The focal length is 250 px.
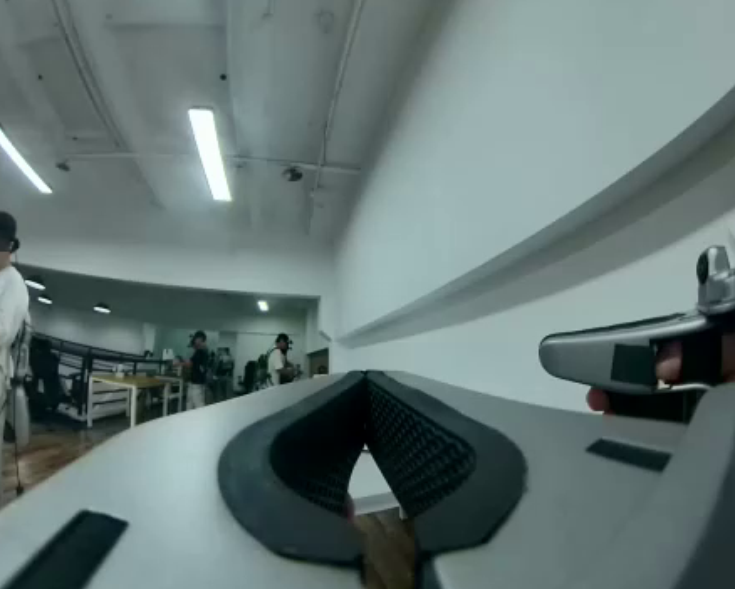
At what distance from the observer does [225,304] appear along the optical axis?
5612 millimetres

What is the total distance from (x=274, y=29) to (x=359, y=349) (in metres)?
3.058

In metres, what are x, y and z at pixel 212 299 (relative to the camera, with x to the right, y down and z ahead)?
(-3.684, 0.222, 5.541)

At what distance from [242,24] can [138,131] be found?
6.134 feet

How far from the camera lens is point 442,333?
1.380 m

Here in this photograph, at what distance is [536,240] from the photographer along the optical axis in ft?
2.280

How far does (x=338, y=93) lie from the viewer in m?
1.464

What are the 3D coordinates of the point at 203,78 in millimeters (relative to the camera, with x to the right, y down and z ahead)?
(-1435, -1802, 1450)

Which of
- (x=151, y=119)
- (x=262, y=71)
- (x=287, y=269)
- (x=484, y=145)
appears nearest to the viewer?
(x=484, y=145)

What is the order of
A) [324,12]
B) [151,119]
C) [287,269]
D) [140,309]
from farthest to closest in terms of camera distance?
[140,309]
[287,269]
[151,119]
[324,12]

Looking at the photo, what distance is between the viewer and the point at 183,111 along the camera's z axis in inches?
68.19

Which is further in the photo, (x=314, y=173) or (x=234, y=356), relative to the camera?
(x=234, y=356)

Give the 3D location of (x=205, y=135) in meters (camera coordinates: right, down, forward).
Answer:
(-1.272, -1.190, 1.508)

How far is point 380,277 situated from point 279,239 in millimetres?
2368

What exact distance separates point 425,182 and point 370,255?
3.126 ft

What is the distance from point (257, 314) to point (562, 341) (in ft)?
20.664

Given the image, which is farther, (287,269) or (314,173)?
(287,269)

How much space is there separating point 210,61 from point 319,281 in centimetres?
294.4

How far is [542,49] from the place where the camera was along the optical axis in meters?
0.461

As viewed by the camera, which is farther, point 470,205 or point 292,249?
point 292,249

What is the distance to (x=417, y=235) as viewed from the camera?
4.348 feet

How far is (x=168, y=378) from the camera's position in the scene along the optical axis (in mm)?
3865

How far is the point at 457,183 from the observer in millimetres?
972
